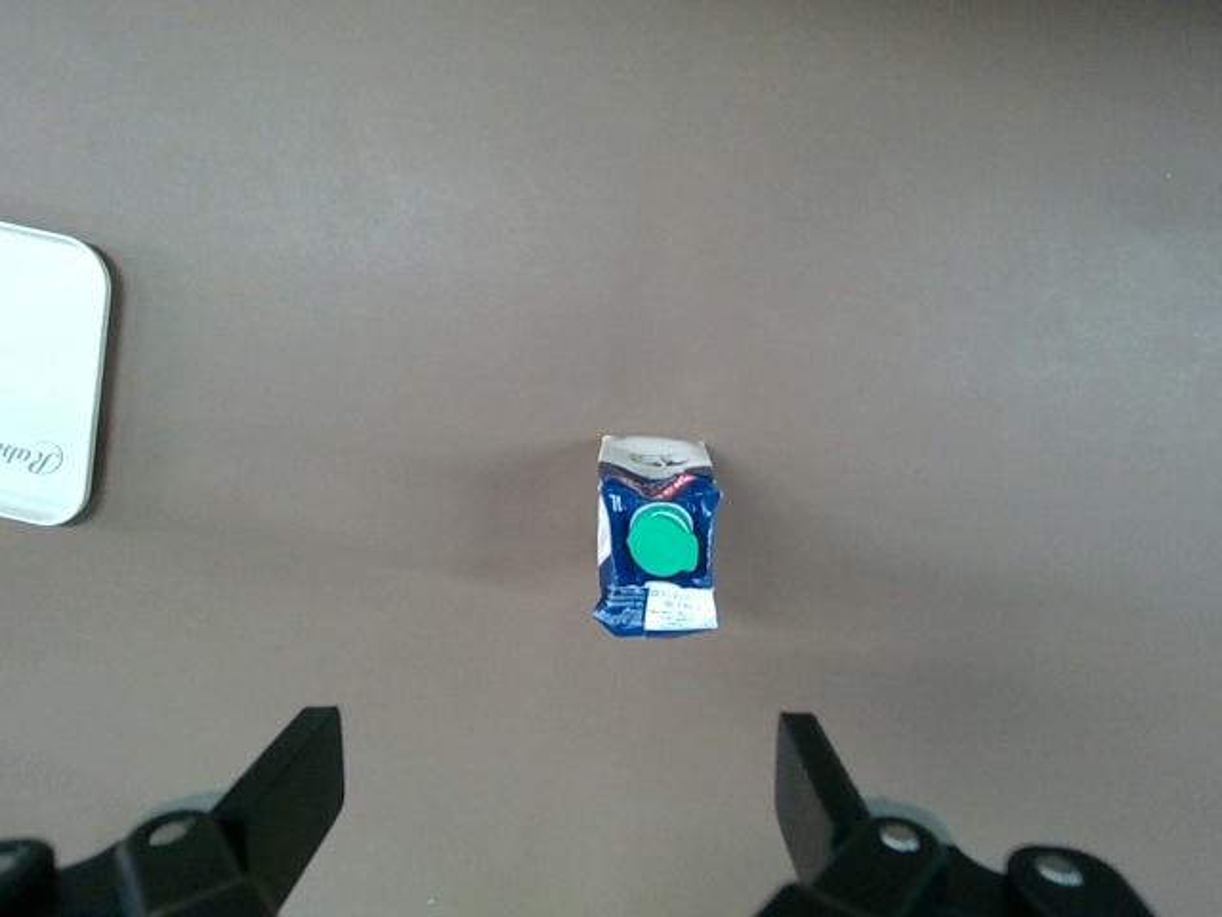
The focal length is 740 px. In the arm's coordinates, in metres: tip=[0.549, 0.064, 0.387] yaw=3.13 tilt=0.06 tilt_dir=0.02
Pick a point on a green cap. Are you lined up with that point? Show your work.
Green cap: pixel (663, 545)
Going straight down, the gripper lands at: (613, 536)
Gap right in the image ≈ 0.024 m
Gap up in the image ≈ -0.003 m
Image right, in the arm's axes = (cos(yaw), sin(yaw)) = (cos(3.13), sin(3.13)) = (-1.000, 0.012)
Image up, in the arm's axes = (-sin(yaw), cos(yaw)) = (-0.012, -1.000)
Move = gap right × image right + gap up × image up = 0.024 × (-1.000, 0.012) + (-0.003) × (-0.012, -1.000) = (-0.024, 0.003) m
New position = tip + move = (0.549, 0.064) + (-0.024, 0.003) = (0.525, 0.067) m
Distance to move = √((-0.024)² + 0.003²) = 0.024 m
Lined up (within 0.02 m)? 0.024 ≥ 0.02, so no
